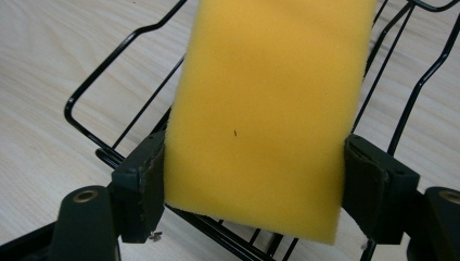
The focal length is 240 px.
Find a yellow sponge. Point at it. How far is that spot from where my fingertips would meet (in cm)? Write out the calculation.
Where the fingertips would meet: at (248, 144), depth: about 11.2 cm
Yellow sponge: at (264, 107), depth: about 8.6 cm
Forward = object depth - fingertip depth = 8.6 - 11.2 = -2.6 cm
Right of the fingertips: about 0.4 cm
Down from the fingertips: about -1.5 cm
Straight-line distance = sqrt(forward^2 + right^2 + down^2) = sqrt((-2.6)^2 + 0.4^2 + (-1.5)^2) = 3.0 cm
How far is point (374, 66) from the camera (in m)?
0.183
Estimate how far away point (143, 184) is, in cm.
6.7
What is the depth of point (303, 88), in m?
0.086
